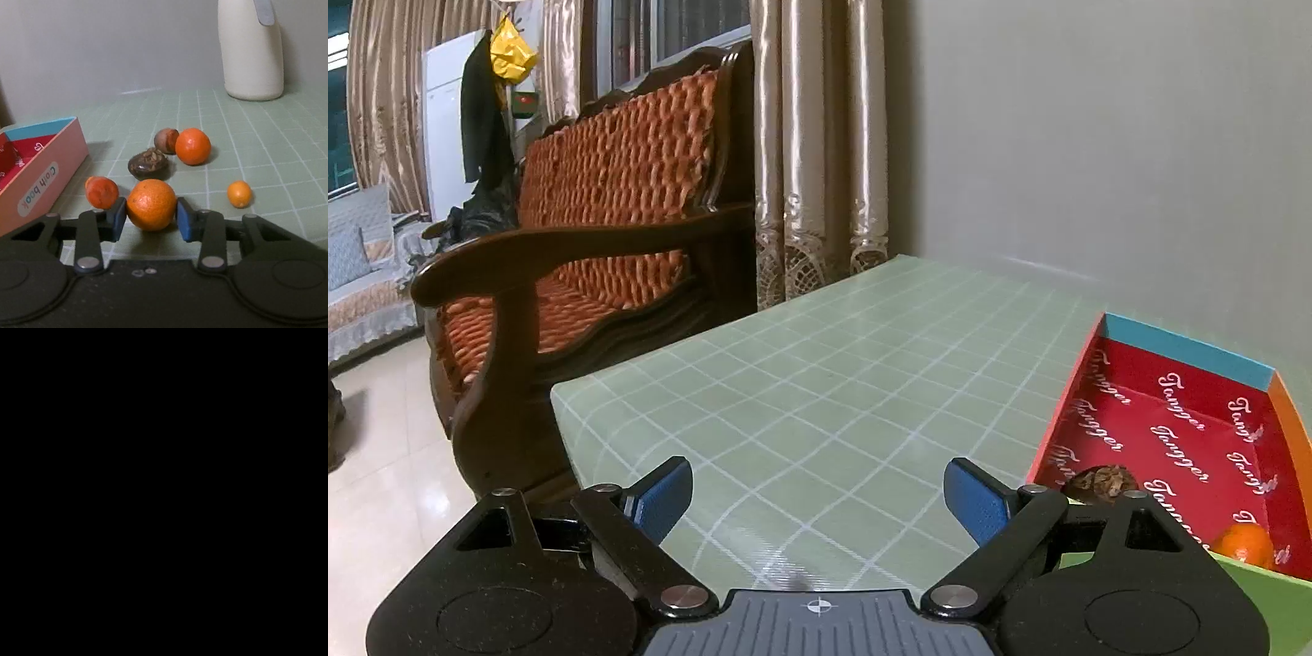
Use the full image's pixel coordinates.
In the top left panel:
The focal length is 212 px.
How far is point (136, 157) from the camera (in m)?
0.218
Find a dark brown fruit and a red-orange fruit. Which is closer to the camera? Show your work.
Dark brown fruit: at (147, 167), depth ~ 20.6 cm
Red-orange fruit: at (101, 192), depth ~ 18.2 cm
Depths: 18.2 < 20.6
Closer: red-orange fruit
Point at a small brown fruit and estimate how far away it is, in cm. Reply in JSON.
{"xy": [166, 141], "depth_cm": 24.1}
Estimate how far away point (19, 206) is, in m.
0.158
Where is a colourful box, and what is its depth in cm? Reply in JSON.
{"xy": [43, 183], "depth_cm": 19.4}
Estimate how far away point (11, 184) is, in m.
0.151
